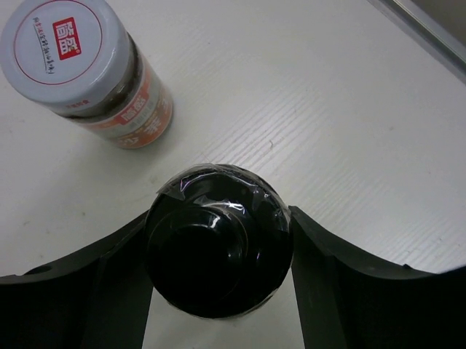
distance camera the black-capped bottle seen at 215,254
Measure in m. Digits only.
0.088
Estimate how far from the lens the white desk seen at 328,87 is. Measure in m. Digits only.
0.225
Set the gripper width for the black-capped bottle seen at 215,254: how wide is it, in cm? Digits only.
5.3
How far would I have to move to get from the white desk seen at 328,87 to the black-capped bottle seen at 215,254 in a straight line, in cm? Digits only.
18.5
